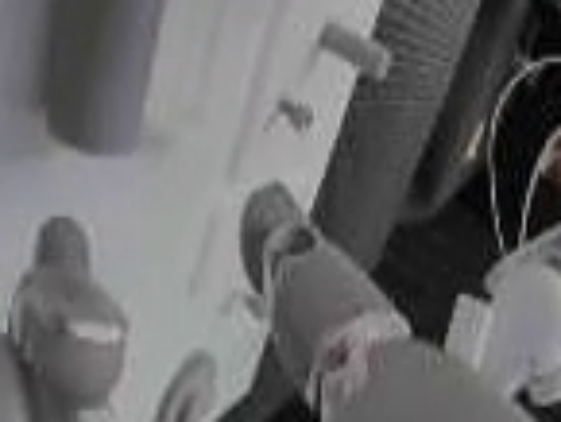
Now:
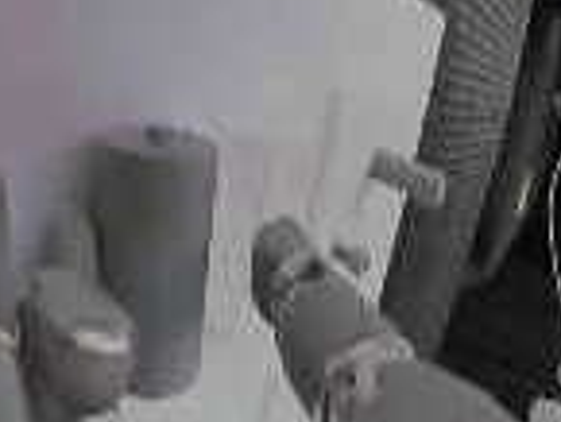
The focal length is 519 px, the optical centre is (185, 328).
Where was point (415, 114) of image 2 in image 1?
[371, 0]
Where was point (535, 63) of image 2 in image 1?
[498, 10]
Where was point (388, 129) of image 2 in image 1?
[343, 3]
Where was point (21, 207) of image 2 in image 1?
out of view
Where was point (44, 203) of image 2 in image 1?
out of view
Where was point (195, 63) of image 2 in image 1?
out of view
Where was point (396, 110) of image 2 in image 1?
out of view
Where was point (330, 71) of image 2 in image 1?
out of view
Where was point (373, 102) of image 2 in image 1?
out of view
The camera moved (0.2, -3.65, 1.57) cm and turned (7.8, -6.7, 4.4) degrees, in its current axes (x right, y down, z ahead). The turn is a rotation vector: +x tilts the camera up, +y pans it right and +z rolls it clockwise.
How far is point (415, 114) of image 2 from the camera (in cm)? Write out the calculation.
In image 1: (371, 0)
Lens distortion: too large to triangulate
Depth by eye ~ 33.3 cm
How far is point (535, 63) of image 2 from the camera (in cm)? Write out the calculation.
In image 1: (498, 10)
Lens distortion: too large to triangulate
Depth by eye ~ 111.6 cm
